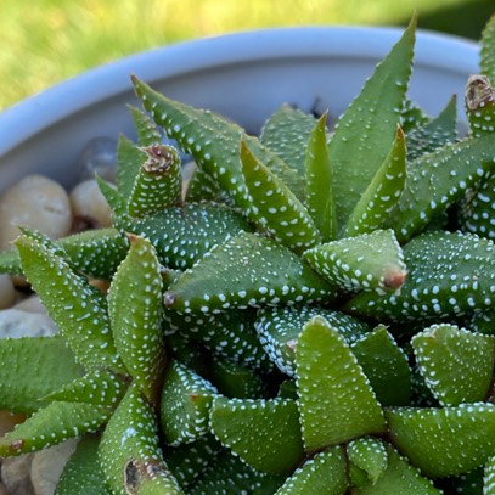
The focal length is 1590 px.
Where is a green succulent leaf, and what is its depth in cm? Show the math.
Position in the image: (369, 125)
Opposite edges: (337, 218), (412, 18)
Size in the image = sqrt((412 - 337)^2 + (218 - 18)^2) = 214 px
Physical size: about 2.9 cm
Depth = focal length * physical size / size in the image = 1590 * 2.9 / 214 = 21.5 cm
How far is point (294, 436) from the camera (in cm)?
19.3
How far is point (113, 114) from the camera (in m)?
0.259
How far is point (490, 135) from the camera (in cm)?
20.6
